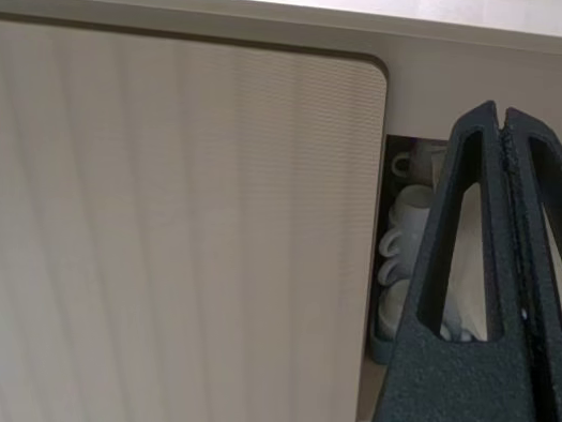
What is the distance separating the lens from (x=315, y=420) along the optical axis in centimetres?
79.4

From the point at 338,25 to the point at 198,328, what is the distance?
13.85 inches

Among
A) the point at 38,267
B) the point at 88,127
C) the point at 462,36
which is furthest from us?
the point at 38,267

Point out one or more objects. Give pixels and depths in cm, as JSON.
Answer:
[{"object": "cabinet door", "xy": [109, 249], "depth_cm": 68.1}]

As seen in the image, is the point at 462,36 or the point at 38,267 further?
the point at 38,267

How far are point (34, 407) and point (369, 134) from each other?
515 millimetres

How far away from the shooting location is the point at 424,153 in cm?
85.5

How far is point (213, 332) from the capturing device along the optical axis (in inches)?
28.77

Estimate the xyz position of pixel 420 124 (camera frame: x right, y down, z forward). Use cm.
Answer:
(11.2, -7.0, 55.8)

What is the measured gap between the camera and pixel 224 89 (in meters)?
0.556

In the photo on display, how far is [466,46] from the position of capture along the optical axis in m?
0.505

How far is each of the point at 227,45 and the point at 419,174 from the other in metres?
0.401

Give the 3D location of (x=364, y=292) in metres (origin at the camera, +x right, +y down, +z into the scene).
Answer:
(0.079, 0.076, 0.664)

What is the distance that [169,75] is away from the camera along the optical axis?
1.828 ft

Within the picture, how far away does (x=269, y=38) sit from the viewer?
0.530 metres

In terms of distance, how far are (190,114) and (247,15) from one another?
0.320 feet

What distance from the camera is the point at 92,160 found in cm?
62.1
